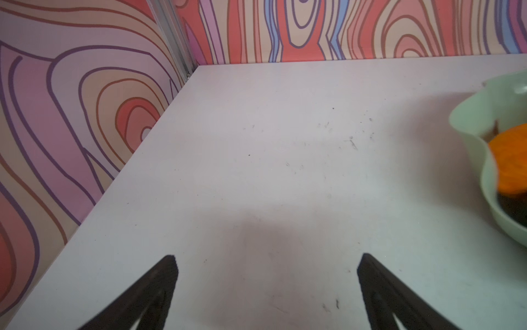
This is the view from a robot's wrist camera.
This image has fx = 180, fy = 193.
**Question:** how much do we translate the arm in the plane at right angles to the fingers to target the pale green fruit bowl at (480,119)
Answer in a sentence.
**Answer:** Getting the TCP in line with the pale green fruit bowl at (480,119) takes 0.20m to the right and 0.04m up.

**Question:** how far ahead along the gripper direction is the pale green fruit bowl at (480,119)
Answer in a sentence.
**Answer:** The axial distance from the jaws to the pale green fruit bowl at (480,119) is 0.11m.

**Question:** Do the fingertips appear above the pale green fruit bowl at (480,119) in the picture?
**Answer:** No.

